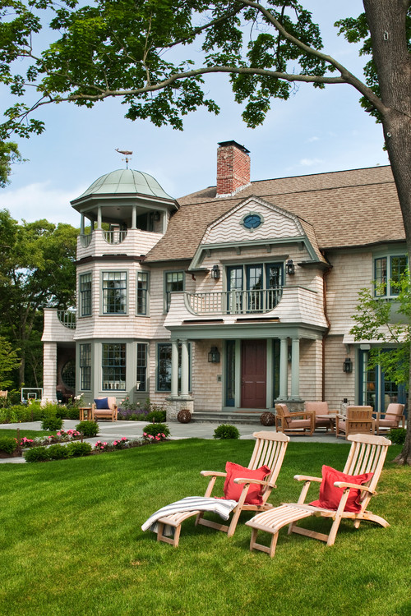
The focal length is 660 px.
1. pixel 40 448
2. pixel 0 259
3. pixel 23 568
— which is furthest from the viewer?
pixel 0 259

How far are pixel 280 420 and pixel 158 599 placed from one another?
42.4ft

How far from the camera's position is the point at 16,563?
22.2 ft

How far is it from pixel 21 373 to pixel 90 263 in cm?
1591

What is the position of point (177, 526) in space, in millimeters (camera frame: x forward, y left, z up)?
(6922, 296, -2285)

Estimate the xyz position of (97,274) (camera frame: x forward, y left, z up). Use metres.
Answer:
(26.47, 4.31, 1.33)

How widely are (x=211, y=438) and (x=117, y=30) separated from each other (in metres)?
9.80

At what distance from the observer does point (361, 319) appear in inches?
625

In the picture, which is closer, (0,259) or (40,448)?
(40,448)

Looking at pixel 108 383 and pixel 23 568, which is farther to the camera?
pixel 108 383

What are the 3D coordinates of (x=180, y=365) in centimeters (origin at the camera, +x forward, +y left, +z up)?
(2564, 97, -221)

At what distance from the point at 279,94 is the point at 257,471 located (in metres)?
9.14

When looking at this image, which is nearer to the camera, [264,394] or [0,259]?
[264,394]

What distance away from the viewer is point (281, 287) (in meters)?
21.7

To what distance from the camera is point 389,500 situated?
826 centimetres

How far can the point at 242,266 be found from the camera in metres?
23.9

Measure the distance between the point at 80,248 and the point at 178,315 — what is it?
684 cm

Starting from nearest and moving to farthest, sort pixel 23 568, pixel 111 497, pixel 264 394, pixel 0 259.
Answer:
pixel 23 568
pixel 111 497
pixel 264 394
pixel 0 259

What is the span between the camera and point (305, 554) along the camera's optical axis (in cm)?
648

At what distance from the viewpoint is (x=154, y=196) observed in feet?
88.1

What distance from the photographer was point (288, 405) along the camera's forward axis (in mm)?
20625

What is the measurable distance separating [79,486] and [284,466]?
10.8ft

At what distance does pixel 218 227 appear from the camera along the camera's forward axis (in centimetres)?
2403
